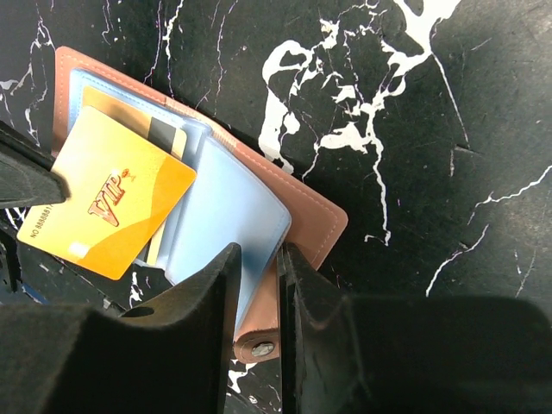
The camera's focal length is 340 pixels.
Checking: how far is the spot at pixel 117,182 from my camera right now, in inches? 6.3
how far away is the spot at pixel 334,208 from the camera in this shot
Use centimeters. 14.3
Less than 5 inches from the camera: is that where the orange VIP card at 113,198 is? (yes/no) no
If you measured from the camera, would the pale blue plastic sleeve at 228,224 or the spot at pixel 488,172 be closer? spot at pixel 488,172
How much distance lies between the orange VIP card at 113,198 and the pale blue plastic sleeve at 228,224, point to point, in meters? 0.060
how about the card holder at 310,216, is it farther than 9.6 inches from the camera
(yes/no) no
